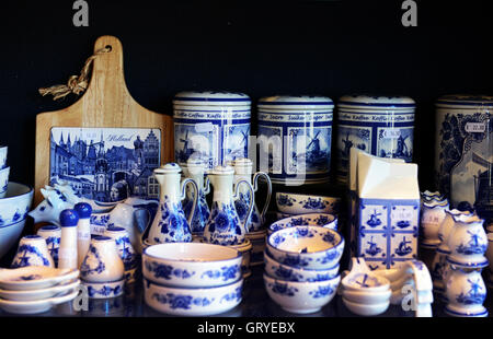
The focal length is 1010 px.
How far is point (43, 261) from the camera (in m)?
1.35
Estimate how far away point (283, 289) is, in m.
1.28
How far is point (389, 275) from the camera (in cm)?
133.1
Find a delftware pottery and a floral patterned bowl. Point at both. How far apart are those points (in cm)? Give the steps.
Delftware pottery: pixel (192, 299), depth ≈ 126.3 cm
Floral patterned bowl: pixel (192, 265), depth ≈ 126.2 cm
Offset in the image plane ≈ 4.2 cm
Depth offset = 126.3 - 126.2 = 0.1 cm
Total distance = √(offset in the image plane² + depth offset²) = √(4.2² + 0.1²) = 4.2 cm
